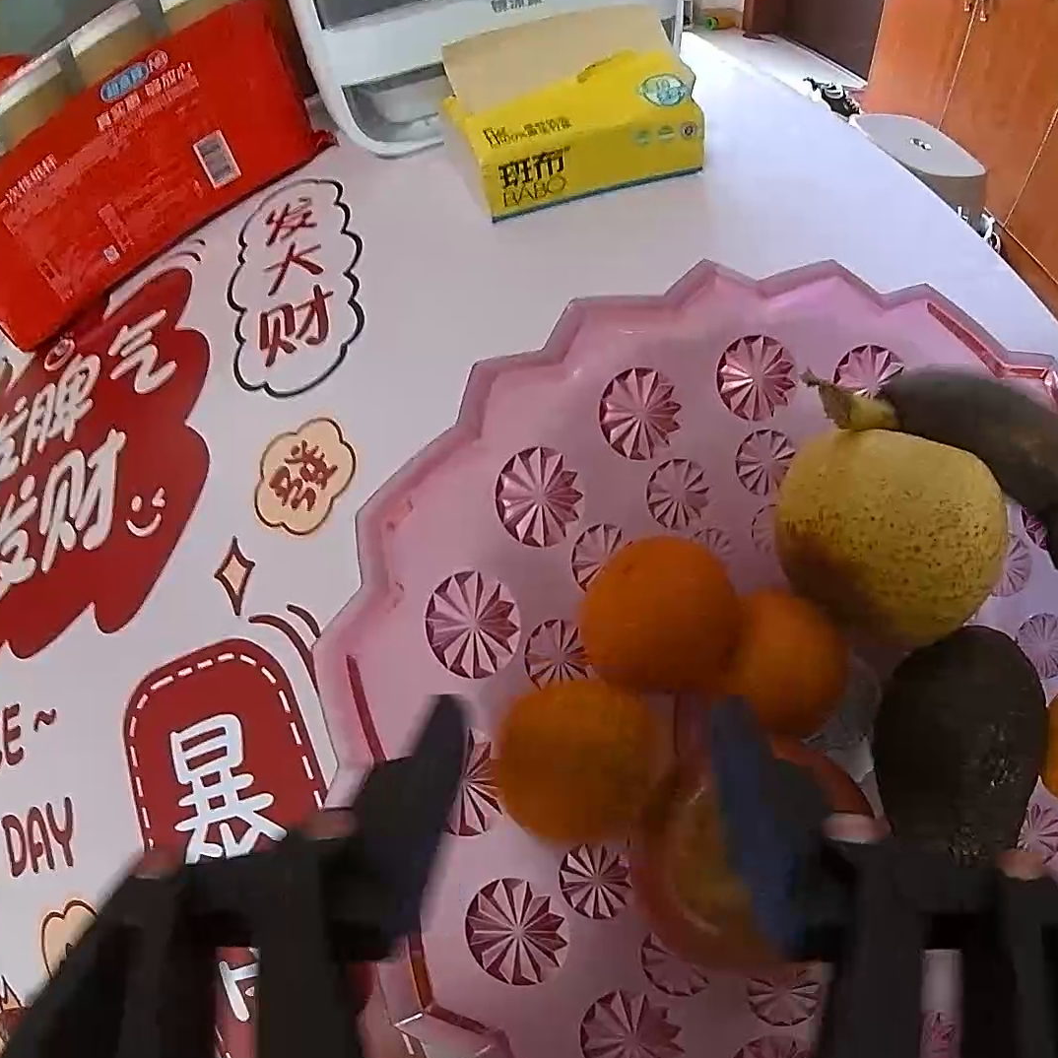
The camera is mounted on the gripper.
Is the pink tray located at (664,413) located up or down from the small orange located at (582,751), as seen in the picture?
Answer: Up
Is the small orange located at (582,751) too wide to go between the gripper's fingers at their full opening of 0.02 m? True or false?
Answer: True
